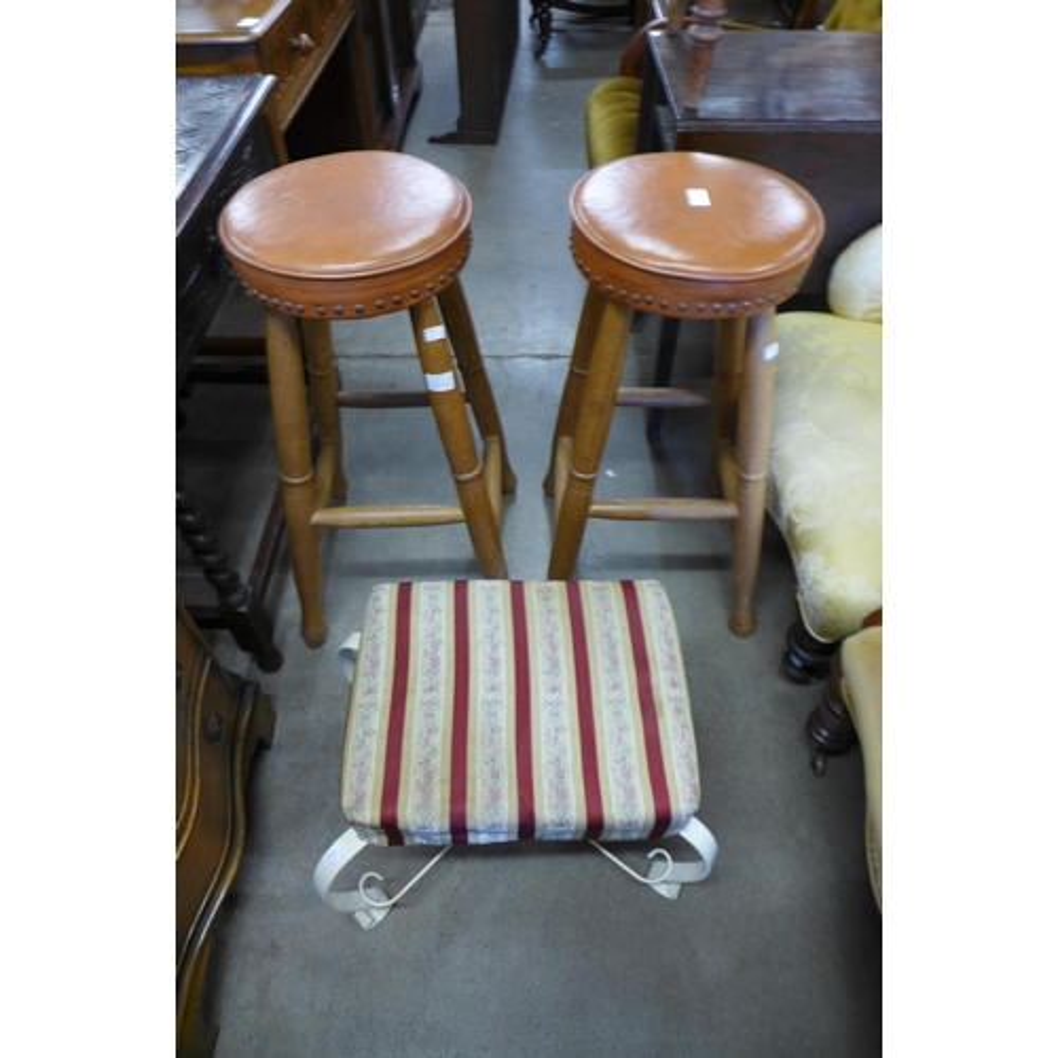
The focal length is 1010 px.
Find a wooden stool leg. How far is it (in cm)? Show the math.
Location: (295, 468)
Edge pixels: (278, 316), (316, 646)
Span in the image = √((316 - 278)² + (646 - 316)²) = 332 px
Physical span ≈ 49.5 cm
Distance = focal length · physical span / span in the image = 1010 · 49.5 / 332 = 150.6 cm
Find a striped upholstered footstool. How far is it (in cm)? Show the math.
Location: (515, 728)
Edge pixels: (345, 745), (688, 707)
Span in the image = √((688 - 345)² + (745 - 707)²) = 345 px
Physical span ≈ 44.9 cm
Distance = focal length · physical span / span in the image = 1010 · 44.9 / 345 = 131.4 cm
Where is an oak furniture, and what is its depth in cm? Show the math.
Location: (202, 290)
Edge pixels: (210, 79), (265, 671)
Span in the image = √((265 - 210)² + (671 - 79)²) = 595 px
Physical span ≈ 85.9 cm
Distance = focal length · physical span / span in the image = 1010 · 85.9 / 595 = 145.8 cm
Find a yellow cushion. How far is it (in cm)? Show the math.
Location: (828, 466)
Edge pixels: (824, 314), (836, 635)
Span in the image = √((836 - 824)² + (635 - 314)²) = 321 px
Physical span ≈ 50.3 cm
Distance = focal length · physical span / span in the image = 1010 · 50.3 / 321 = 158.3 cm
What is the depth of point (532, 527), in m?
1.977
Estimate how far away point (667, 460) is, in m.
2.105
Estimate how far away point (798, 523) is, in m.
1.557
